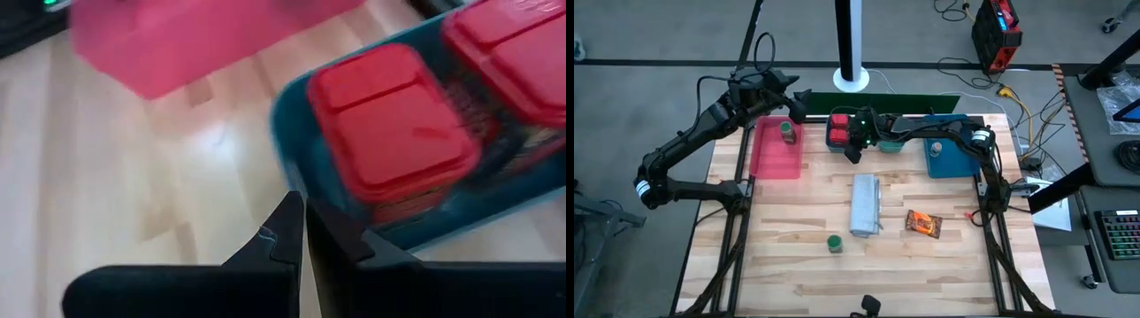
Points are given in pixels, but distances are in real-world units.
- the spot at pixel (521, 216) → the spot at pixel (18, 187) length: 38.2 cm
- the spot at pixel (239, 225) distance from lens: 19.4 cm
- viewer distance to the spot at pixel (521, 216): 16.0 cm
- the spot at pixel (501, 143) depth value: 12.3 cm
